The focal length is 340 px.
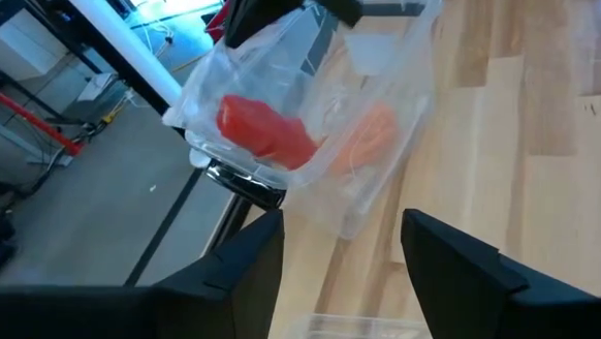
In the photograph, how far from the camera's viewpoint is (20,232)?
2306 millimetres

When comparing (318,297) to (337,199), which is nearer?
(318,297)

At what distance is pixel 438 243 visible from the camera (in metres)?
0.079

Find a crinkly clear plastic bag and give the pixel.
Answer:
(254, 95)

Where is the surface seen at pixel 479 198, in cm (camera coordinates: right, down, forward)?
(18.3, 3.0, 33.6)

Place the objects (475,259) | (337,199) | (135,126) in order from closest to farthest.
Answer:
(475,259) → (337,199) → (135,126)

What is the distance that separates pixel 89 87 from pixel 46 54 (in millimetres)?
803

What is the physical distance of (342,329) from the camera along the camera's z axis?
0.318 m

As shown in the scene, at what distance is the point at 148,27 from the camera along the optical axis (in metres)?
3.629

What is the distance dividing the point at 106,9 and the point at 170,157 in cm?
93.2

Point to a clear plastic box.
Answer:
(373,162)

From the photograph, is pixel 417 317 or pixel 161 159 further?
pixel 161 159

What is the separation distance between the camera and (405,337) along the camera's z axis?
291 millimetres

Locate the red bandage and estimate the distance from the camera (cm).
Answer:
[264,128], 30.6 cm

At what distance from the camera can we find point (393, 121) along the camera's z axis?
0.435 meters

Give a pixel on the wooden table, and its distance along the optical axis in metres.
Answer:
(554, 158), 0.327 metres

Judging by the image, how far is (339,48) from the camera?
61.4 centimetres

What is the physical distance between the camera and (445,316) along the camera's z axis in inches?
3.01

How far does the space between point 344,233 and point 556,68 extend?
32.0 centimetres

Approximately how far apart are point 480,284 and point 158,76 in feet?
5.343

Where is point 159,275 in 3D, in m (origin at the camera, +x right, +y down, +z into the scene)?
(-0.629, 0.473, 1.498)
